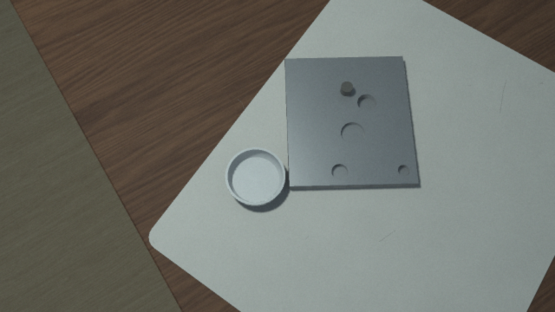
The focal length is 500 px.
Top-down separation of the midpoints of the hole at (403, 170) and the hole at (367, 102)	9.3 cm
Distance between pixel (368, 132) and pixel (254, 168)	13.9 cm
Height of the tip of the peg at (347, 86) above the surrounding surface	1.1 cm
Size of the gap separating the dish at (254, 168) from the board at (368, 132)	0.5 cm
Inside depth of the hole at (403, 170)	0.7 cm
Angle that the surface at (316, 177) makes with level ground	0 degrees
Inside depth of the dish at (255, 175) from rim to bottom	1.5 cm
